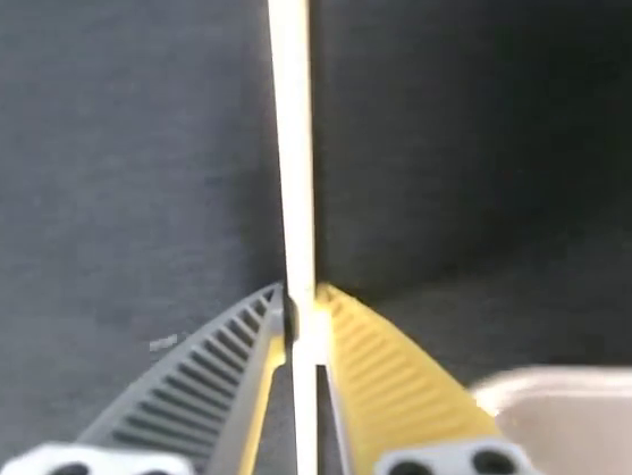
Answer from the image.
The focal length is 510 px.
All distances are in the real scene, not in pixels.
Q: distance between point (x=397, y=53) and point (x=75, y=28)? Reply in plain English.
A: The distance from point (x=397, y=53) to point (x=75, y=28) is 2.4 in.
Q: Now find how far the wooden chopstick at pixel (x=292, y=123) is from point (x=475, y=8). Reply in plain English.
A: Going straight from point (x=475, y=8) to the wooden chopstick at pixel (x=292, y=123) covers 1.6 in.
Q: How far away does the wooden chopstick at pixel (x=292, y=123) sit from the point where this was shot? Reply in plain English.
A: The wooden chopstick at pixel (x=292, y=123) has a depth from the camera of 4.2 in.
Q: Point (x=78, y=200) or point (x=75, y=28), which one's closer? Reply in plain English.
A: Between point (x=75, y=28) and point (x=78, y=200), the lens is nearest to point (x=75, y=28).
